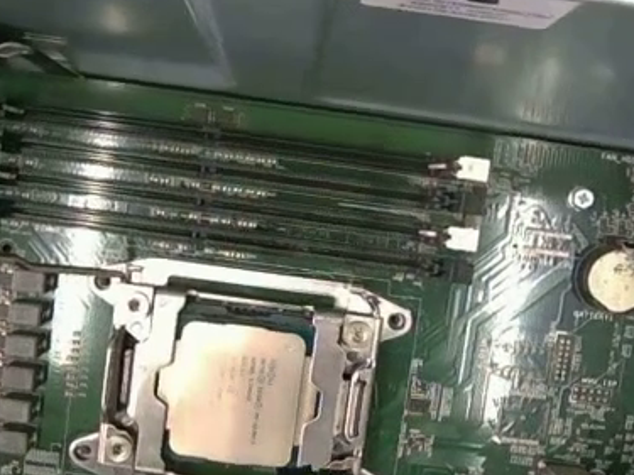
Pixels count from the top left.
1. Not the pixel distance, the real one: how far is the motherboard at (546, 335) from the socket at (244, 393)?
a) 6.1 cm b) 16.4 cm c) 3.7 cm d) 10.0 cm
d
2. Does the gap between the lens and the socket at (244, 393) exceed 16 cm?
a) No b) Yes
b
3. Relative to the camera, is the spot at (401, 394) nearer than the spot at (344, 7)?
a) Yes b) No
b
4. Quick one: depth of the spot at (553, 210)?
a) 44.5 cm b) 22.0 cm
b
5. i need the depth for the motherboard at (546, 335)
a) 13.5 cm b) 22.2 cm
b
